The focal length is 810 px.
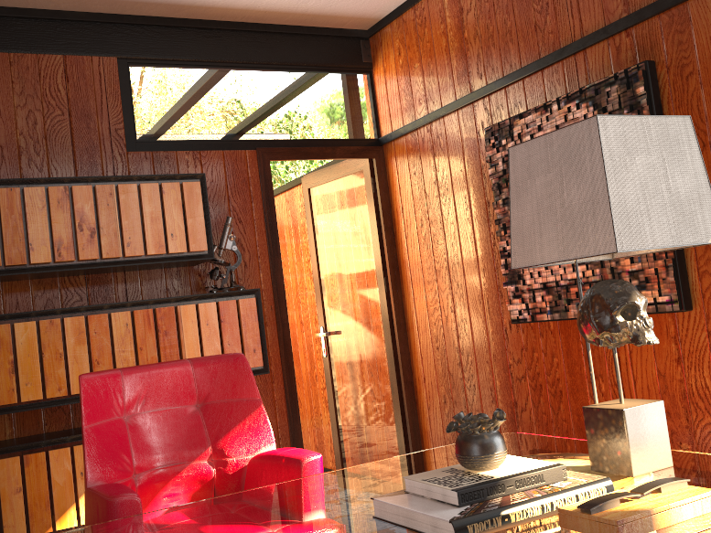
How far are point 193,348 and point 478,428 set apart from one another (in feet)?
7.07

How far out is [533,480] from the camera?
152 cm

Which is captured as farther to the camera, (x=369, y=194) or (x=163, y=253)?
(x=369, y=194)

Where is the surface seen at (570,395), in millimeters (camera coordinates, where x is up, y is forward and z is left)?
(-526, 3333, -877)

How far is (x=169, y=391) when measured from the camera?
2.70 metres

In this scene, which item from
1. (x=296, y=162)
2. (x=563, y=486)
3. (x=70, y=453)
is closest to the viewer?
(x=563, y=486)

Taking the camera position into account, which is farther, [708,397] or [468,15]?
[468,15]

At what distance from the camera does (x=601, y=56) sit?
303 cm

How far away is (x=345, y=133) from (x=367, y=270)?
2.52 feet

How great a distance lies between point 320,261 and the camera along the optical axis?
490 cm

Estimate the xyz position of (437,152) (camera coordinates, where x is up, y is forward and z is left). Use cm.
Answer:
(56, 400, -41)

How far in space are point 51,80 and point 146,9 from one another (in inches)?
22.1

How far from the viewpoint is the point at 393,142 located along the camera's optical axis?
4.36 meters

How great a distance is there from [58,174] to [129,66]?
25.3 inches

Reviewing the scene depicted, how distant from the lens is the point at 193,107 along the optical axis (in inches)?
157

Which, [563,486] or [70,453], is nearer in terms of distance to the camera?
[563,486]

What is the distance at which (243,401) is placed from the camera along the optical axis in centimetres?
267

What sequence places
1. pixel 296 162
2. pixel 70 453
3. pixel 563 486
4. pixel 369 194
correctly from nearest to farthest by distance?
pixel 563 486 < pixel 70 453 < pixel 369 194 < pixel 296 162

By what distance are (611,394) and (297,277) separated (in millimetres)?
2828

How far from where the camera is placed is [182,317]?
3.50m

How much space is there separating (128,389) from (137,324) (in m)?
0.82

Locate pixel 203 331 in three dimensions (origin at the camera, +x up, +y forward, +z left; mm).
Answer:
(-283, 3534, 663)

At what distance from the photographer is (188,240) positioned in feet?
11.6
